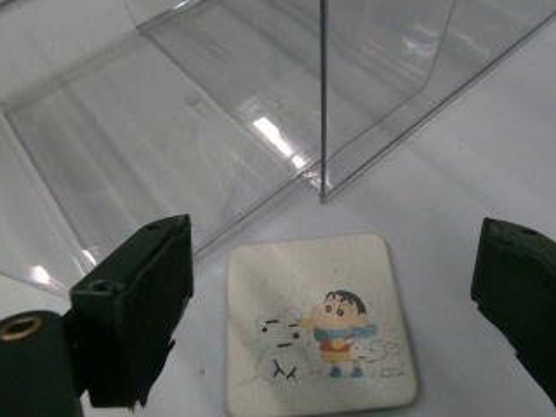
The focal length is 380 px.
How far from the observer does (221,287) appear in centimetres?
13.9

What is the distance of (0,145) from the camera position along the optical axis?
188 mm

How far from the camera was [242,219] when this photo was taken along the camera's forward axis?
15.2 centimetres

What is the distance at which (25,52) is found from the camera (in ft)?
0.74

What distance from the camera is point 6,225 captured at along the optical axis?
16.4cm

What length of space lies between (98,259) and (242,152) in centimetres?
7.3

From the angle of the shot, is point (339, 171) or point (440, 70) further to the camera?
point (440, 70)

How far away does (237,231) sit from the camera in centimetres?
15.0

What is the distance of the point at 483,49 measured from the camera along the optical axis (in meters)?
0.19

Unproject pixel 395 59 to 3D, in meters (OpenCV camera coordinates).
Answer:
(0.059, -0.075, 0.187)

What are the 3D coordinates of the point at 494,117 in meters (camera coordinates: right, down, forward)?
(0.098, -0.041, 0.165)

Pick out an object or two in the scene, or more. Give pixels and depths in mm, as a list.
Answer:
- square white coaster (318, 327): 123 mm

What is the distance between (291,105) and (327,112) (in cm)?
1.8

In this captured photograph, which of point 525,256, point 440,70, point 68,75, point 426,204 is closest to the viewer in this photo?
point 525,256

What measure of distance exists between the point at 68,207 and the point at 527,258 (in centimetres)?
16.7

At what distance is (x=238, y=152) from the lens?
169 mm

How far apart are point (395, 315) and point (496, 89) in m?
0.12
